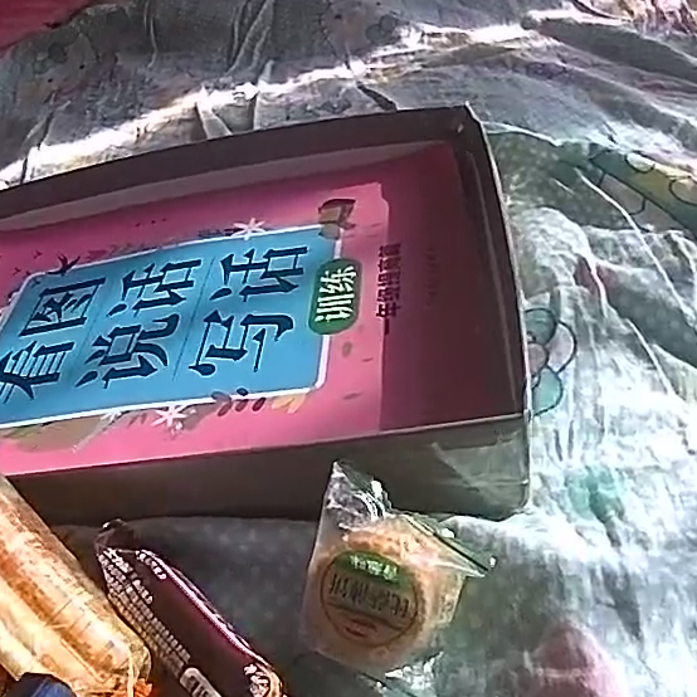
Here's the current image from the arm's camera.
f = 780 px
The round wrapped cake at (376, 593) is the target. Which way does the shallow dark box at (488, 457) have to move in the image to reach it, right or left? left
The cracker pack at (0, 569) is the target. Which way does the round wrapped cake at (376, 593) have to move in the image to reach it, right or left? left
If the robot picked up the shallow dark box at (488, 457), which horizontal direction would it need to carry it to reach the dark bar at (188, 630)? left
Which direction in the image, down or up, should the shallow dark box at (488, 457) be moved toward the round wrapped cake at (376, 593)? down
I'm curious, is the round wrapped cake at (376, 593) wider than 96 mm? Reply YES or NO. NO
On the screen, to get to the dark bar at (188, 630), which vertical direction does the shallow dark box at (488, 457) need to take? down
